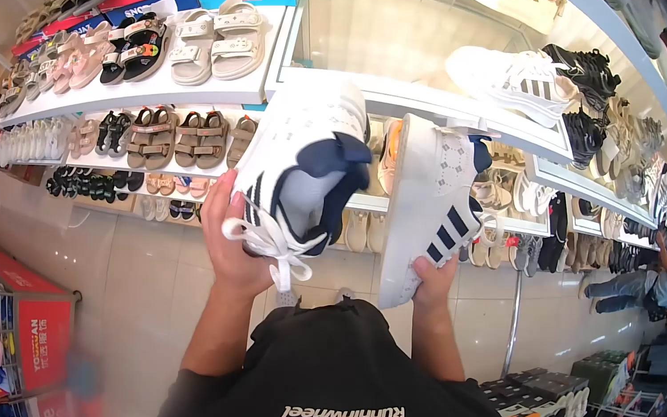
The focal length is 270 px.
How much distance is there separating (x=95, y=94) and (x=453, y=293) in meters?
1.99

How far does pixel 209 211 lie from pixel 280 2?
1.397ft

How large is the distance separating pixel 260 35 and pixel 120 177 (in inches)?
45.90

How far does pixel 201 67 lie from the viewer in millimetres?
340

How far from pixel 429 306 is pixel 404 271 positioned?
82 mm

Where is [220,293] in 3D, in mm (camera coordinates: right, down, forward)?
(-139, 108, 309)

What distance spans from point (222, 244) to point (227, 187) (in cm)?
6.1

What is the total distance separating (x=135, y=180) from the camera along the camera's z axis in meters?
1.11

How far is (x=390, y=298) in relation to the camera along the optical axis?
35.3 centimetres

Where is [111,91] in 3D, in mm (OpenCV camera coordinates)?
(-409, -227, 352)

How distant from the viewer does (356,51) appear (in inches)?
29.17

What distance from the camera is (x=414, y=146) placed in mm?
252

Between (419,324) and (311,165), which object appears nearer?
(311,165)

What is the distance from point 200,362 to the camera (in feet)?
1.08

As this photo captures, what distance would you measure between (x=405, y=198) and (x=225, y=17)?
0.36 metres

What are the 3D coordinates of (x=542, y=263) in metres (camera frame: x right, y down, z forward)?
(1.409, 0.348, 1.390)

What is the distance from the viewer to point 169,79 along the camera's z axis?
1.131 feet

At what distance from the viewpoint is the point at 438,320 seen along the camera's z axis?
1.204ft

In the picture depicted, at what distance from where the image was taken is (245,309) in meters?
0.34
